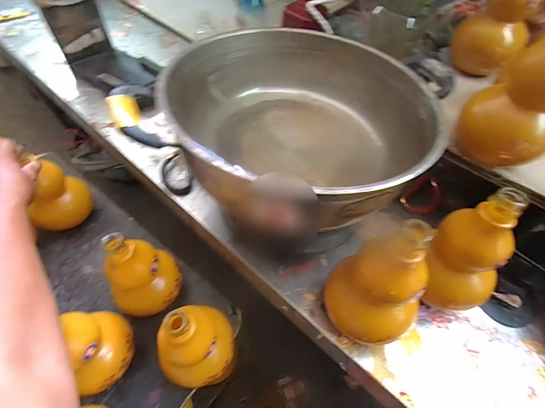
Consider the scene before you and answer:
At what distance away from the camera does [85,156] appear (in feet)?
3.424

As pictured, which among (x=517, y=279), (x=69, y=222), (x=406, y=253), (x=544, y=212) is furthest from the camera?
(x=69, y=222)

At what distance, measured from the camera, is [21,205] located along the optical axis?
0.346 meters

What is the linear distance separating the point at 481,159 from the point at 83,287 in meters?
0.629

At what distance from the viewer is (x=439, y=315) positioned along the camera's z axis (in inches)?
15.05

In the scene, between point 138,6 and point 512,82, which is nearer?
point 512,82

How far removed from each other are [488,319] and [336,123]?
12.93 inches

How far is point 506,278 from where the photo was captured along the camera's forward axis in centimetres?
41.3

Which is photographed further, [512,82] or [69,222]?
[69,222]

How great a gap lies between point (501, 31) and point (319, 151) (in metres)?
0.343

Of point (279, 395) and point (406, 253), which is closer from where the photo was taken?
point (406, 253)

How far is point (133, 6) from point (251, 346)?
103.4 centimetres

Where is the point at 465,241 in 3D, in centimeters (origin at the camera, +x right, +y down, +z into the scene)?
(20.4, 4.0, 31.4)

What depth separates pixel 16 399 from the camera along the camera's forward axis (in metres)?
0.187

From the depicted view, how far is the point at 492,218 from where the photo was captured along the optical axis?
0.289 metres

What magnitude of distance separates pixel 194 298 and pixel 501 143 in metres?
0.501

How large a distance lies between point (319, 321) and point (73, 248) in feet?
1.543

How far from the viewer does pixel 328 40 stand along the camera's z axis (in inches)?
17.37

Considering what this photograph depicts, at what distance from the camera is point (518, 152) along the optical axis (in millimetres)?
327

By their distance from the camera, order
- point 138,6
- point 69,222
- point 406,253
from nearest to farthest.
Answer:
point 406,253, point 69,222, point 138,6

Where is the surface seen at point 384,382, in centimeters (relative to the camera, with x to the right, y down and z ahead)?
(12.7, 20.2, 33.6)

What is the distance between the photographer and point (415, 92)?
1.208 ft

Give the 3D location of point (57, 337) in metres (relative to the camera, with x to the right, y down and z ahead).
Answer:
(-0.188, 0.116, 0.260)
